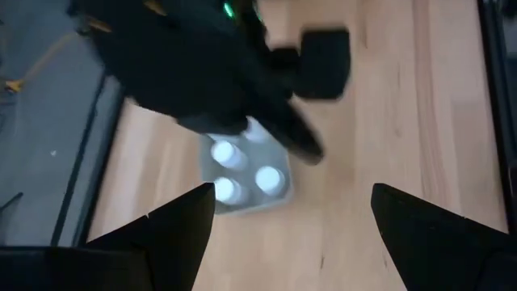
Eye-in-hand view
Prompt: is the white cap at pixel 270,180 more than 0.03 metres across
(A) No
(B) Yes
Response: (B) Yes

Prompt: Relative to the white cap at pixel 270,180, how far left/right, up/down and forward/back is the bottle at pixel 230,192, using the camera's directions?
(A) 0.06 metres to the right; 0.02 metres down; 0.02 metres forward
(B) 0.06 metres to the left; 0.02 metres up; 0.02 metres forward
(C) 0.06 metres to the right; 0.02 metres up; 0.02 metres forward
(D) 0.06 metres to the left; 0.02 metres down; 0.02 metres forward
Response: (D) 0.06 metres to the left; 0.02 metres down; 0.02 metres forward

